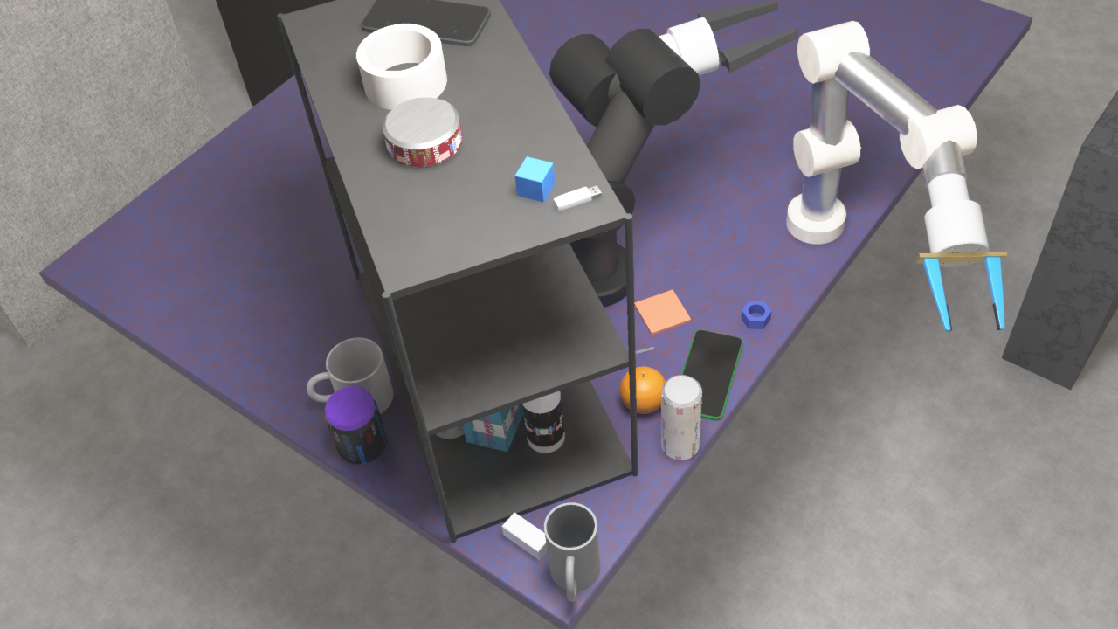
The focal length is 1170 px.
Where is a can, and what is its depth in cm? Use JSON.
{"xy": [680, 417], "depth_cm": 152.8}
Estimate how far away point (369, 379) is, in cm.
163.0
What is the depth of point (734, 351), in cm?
171.7
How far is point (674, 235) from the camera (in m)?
1.884
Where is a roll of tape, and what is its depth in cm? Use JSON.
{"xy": [401, 51], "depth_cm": 138.9}
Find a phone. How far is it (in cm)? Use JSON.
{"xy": [431, 17], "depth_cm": 144.4}
